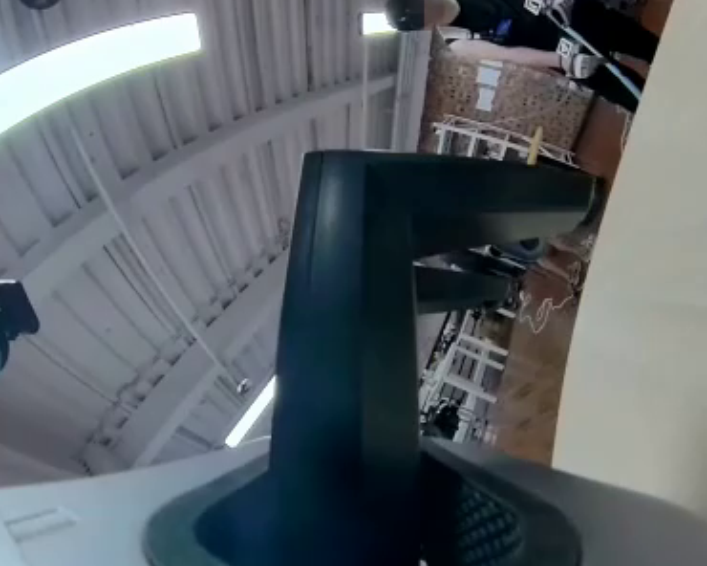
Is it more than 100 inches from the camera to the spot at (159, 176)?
no
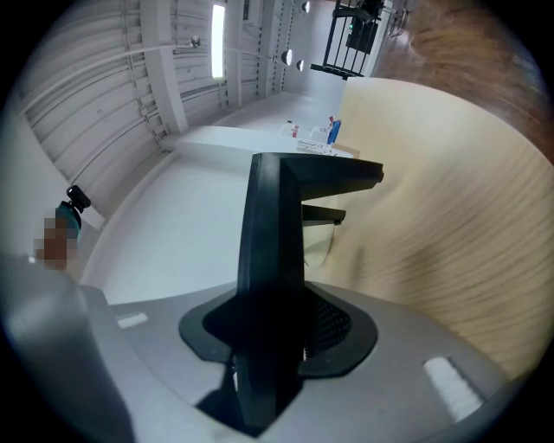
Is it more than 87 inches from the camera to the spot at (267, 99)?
yes
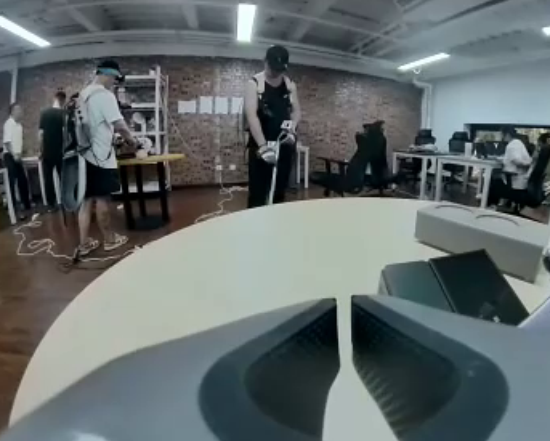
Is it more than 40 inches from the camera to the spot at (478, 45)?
yes
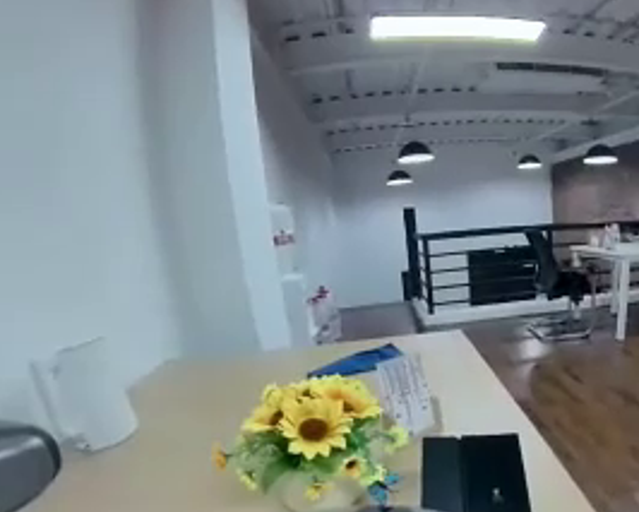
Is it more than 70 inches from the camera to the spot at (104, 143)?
no
